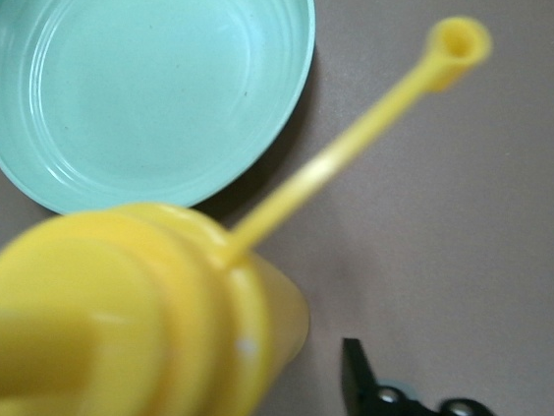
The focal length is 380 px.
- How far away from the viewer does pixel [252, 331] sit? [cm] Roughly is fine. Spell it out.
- eight centimetres
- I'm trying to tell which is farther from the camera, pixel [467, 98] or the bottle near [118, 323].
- pixel [467, 98]
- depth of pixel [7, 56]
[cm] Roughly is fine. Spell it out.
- twenty-three centimetres
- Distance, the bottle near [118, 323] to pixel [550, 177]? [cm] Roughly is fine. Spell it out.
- twenty centimetres
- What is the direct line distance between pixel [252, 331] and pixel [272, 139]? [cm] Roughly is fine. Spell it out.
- twelve centimetres
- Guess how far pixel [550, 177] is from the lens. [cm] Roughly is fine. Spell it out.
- eighteen centimetres
